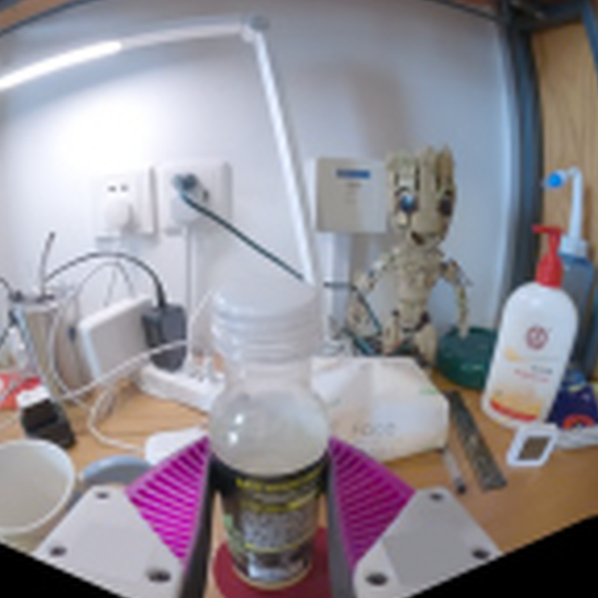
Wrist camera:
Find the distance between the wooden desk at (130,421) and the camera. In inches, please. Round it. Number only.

13

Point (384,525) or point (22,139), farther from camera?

point (22,139)

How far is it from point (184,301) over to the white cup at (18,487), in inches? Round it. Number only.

13

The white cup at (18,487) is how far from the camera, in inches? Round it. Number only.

6

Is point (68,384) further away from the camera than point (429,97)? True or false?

False.

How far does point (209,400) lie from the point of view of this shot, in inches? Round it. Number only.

13

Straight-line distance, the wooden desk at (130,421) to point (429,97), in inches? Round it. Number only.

21

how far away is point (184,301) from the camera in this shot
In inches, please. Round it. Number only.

18

